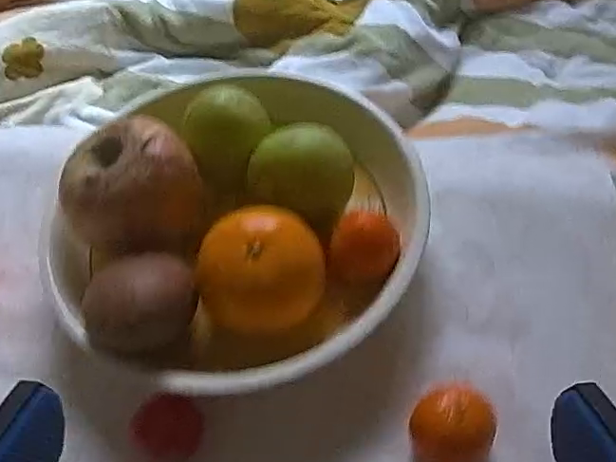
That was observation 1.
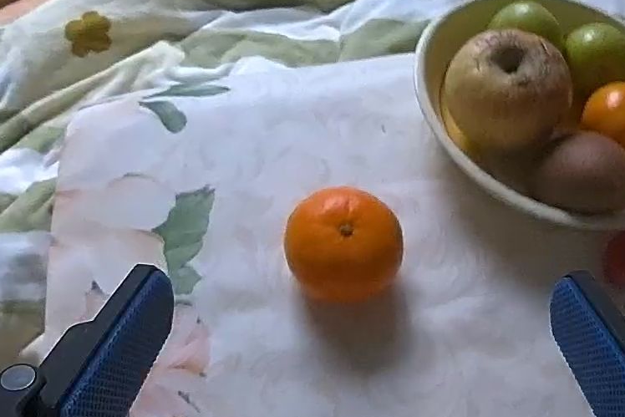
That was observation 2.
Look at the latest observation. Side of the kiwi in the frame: right.
